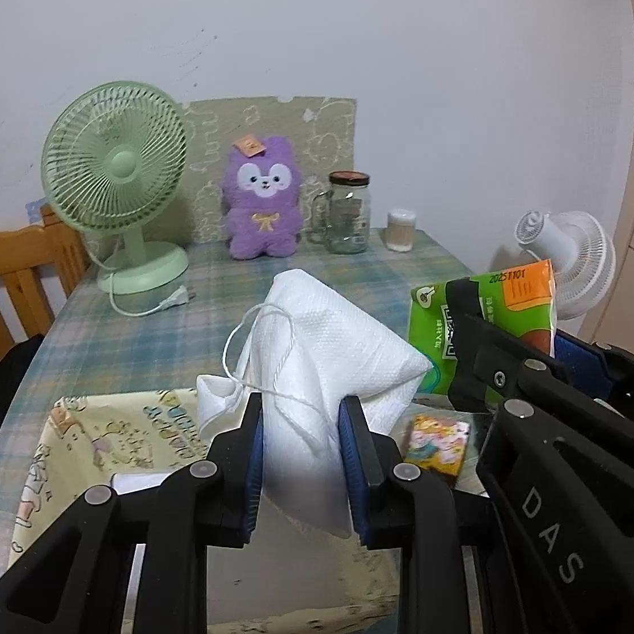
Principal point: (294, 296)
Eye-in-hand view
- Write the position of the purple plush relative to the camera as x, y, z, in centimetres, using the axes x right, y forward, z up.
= -6.7, 55.7, 21.3
